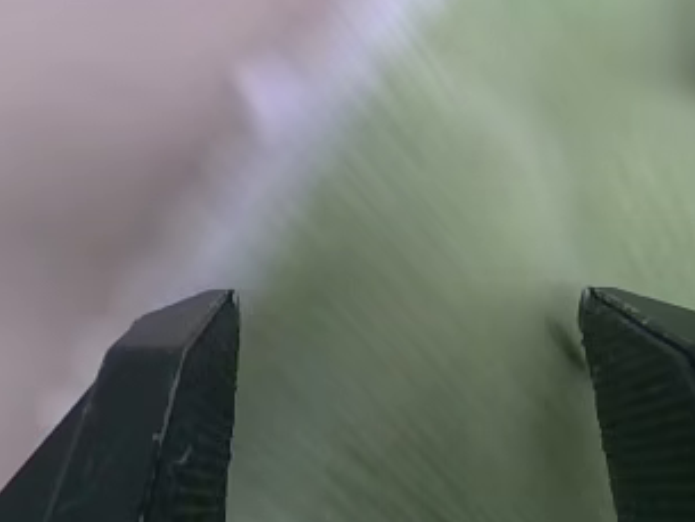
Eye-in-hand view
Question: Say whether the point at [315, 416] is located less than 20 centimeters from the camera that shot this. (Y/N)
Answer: Y

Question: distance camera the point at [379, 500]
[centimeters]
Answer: about 9.5 centimeters

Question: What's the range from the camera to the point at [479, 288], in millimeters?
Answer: about 106 millimeters

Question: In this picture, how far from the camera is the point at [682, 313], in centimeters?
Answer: about 8.9 centimeters

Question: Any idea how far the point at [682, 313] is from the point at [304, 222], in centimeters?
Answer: about 4.3 centimeters

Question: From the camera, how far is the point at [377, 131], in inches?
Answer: about 4.3 inches

